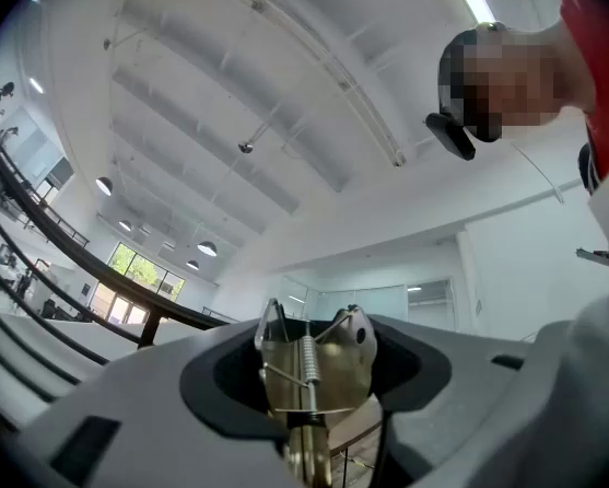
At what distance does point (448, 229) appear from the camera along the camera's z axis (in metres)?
1.33

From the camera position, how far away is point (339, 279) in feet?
14.89

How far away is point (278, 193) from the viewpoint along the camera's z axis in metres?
3.79

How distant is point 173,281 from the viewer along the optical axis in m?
5.63

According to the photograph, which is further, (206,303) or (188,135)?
(206,303)

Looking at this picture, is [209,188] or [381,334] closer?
[381,334]

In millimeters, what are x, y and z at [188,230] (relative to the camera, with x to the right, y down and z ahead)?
(-4165, -465, 5311)

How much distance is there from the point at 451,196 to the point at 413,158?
1.05 meters

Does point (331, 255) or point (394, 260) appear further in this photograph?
point (394, 260)

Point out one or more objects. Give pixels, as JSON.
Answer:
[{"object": "clamp", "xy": [313, 372]}]

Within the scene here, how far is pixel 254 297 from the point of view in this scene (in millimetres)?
3851

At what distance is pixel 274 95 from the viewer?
6.202ft

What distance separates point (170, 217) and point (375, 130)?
6.33 meters

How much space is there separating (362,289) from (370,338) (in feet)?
14.03

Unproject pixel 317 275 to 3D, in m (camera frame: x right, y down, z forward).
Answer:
(0.394, 0.957, 4.969)

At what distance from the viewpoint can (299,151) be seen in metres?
2.52

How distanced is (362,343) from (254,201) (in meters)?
4.37

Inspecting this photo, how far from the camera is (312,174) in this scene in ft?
9.64
